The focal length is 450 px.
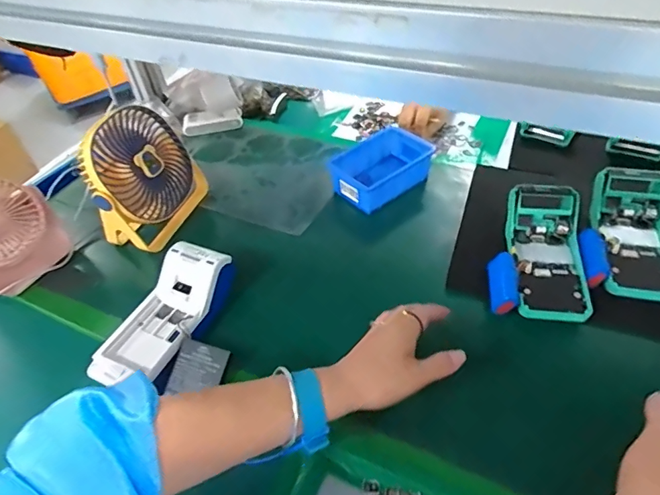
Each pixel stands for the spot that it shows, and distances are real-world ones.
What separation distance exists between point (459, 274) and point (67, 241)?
1.765 feet

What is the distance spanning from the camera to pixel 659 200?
0.55 meters

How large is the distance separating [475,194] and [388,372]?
35.5cm

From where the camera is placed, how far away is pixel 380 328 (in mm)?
447

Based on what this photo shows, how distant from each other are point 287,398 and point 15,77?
273.3 centimetres

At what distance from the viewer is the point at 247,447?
0.36 m

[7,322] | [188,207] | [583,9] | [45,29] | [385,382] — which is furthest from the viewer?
[188,207]

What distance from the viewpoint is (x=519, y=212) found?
0.56m

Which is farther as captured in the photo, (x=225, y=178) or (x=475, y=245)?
(x=225, y=178)

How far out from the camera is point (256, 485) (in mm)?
424

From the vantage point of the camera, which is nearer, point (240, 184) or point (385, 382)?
point (385, 382)

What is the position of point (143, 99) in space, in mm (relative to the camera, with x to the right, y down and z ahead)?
(-368, -292, 892)

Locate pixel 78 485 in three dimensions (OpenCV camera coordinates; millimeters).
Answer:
(-156, 147, 280)

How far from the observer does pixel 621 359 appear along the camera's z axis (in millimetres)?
501

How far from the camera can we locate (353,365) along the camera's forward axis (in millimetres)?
407

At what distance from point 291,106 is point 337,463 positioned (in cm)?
71.5

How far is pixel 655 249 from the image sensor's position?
54.5 cm

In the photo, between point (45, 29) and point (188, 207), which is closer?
point (45, 29)

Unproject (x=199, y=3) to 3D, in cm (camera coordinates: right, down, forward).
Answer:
(-6.3, -11.8, 21.7)

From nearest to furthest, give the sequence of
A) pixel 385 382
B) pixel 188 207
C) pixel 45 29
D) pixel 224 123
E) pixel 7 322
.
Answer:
pixel 45 29 < pixel 385 382 < pixel 7 322 < pixel 188 207 < pixel 224 123

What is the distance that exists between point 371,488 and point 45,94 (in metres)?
2.27

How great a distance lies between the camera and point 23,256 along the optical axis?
1.974ft

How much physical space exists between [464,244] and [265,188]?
0.33m
